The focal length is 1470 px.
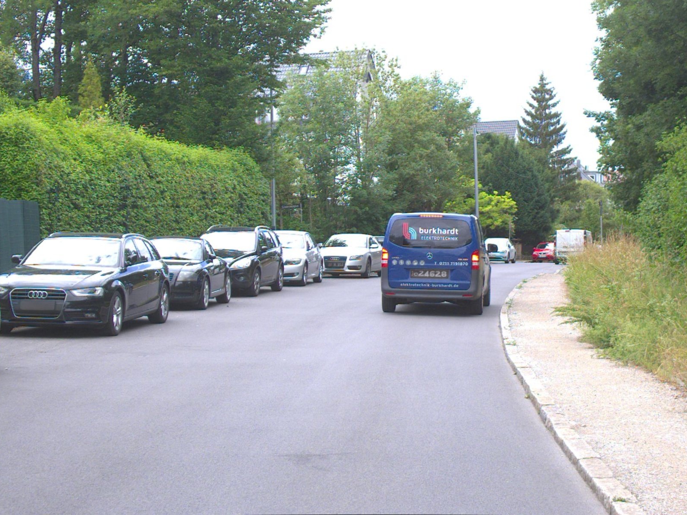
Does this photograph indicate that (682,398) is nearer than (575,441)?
No

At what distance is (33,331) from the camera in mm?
21037

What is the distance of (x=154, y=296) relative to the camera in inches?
850

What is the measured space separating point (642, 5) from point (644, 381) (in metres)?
27.5

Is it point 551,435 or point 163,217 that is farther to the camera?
point 163,217

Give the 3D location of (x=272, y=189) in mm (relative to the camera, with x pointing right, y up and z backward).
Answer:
(-2278, 2192, -47537)

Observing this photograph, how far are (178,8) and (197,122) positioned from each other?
13.6 feet

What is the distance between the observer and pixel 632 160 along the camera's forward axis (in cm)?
5737

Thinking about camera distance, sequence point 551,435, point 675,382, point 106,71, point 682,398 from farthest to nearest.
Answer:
point 106,71 > point 675,382 > point 682,398 > point 551,435

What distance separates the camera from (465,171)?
79.1 metres

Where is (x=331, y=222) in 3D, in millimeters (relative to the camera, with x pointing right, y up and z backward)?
(-613, 1772, -74738)

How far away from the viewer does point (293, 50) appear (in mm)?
52285

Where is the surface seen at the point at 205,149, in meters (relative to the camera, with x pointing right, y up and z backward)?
(-3.98, 3.09, -42.43)

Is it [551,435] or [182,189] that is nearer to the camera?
[551,435]

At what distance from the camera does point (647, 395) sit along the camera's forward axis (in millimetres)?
13020

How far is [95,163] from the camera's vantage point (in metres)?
31.4

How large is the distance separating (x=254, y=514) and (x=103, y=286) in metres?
12.7

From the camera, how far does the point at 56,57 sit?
55.2 meters

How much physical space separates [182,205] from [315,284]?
3965 millimetres

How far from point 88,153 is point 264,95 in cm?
1702

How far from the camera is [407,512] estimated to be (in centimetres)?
803

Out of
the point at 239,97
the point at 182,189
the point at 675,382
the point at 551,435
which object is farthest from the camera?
the point at 239,97

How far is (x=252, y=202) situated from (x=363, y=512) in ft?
122
